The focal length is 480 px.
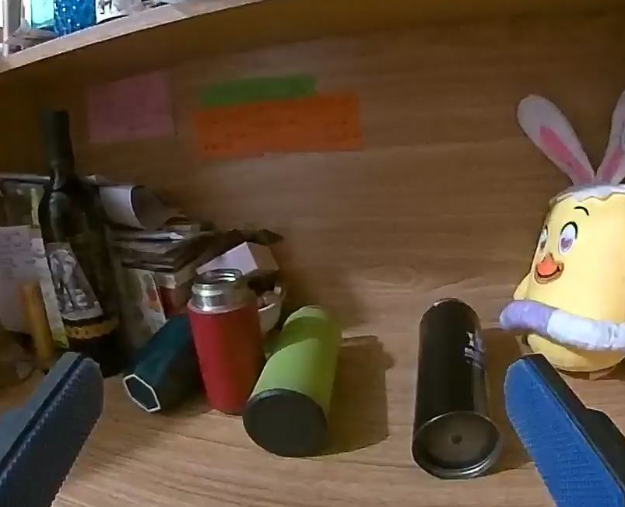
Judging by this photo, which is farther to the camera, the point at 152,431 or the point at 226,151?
the point at 226,151

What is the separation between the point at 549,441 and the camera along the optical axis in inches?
3.27

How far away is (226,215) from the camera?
2.008 feet

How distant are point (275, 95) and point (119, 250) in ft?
0.845

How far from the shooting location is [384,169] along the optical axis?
21.26 inches

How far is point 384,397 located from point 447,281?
18.7 centimetres

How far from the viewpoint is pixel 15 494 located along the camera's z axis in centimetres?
6.5

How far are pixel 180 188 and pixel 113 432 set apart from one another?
0.337 m

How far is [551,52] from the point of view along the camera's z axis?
44.2 centimetres

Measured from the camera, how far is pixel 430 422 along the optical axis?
1.009 feet

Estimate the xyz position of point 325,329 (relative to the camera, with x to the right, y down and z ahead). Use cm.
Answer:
(1.3, 7.5, 47.0)

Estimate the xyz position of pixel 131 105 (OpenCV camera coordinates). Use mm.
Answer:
(-247, -201, 601)

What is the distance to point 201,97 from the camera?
57.2 cm

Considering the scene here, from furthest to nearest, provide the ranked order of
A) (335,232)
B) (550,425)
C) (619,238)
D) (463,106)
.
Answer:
(335,232) → (463,106) → (619,238) → (550,425)

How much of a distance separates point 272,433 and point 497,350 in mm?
265

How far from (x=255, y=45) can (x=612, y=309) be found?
0.455 metres

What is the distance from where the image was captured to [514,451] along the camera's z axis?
0.332m

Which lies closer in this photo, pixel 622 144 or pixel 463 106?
pixel 622 144

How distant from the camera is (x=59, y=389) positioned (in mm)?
90

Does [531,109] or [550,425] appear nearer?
[550,425]

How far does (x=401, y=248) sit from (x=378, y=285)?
0.055 metres

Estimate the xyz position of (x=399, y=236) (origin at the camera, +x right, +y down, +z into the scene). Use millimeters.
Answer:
(102, -19, 558)

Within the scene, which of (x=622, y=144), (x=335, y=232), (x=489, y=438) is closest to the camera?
(x=489, y=438)
